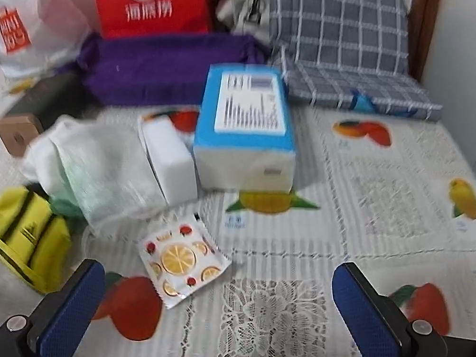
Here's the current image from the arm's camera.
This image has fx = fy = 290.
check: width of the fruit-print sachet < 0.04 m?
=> No
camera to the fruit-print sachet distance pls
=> 0.229 m
